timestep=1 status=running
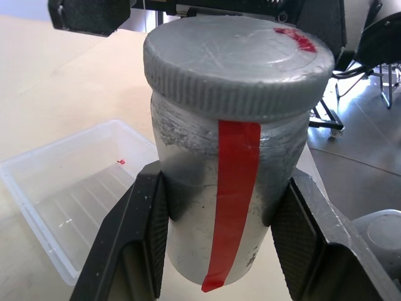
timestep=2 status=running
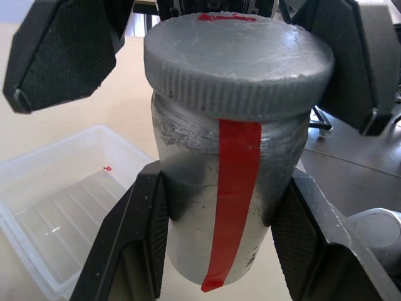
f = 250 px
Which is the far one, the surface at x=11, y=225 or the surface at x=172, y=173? surface at x=11, y=225
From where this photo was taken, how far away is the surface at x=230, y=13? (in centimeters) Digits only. 7
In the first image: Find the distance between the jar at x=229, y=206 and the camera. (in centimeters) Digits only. 7
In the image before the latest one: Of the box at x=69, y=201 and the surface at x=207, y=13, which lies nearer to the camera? surface at x=207, y=13
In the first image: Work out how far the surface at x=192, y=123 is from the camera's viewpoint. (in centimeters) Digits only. 6
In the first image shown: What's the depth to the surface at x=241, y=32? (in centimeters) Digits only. 7
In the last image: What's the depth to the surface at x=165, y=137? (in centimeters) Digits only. 6
